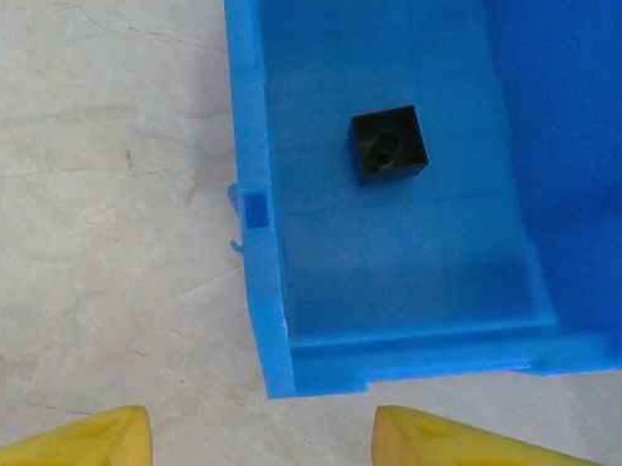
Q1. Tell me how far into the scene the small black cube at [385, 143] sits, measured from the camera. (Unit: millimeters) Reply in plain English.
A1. The range from the camera to the small black cube at [385, 143] is 246 mm.

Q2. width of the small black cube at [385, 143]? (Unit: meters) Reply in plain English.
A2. To grasp the small black cube at [385, 143], the gripper must open about 0.035 m.

